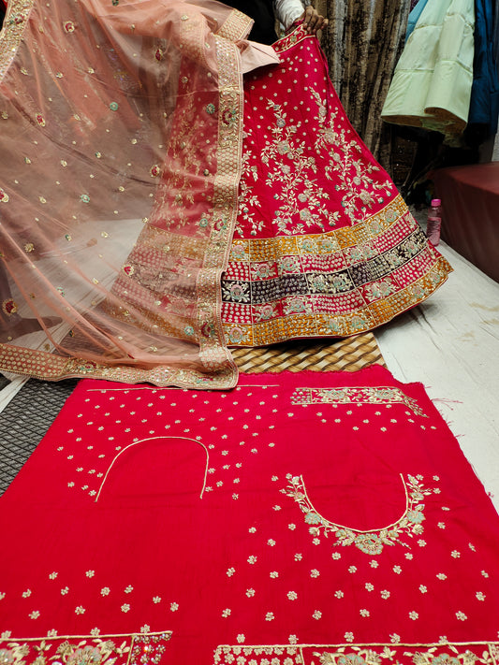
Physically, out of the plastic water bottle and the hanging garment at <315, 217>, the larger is the hanging garment.
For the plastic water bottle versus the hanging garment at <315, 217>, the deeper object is the plastic water bottle.
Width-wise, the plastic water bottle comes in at six centimetres.
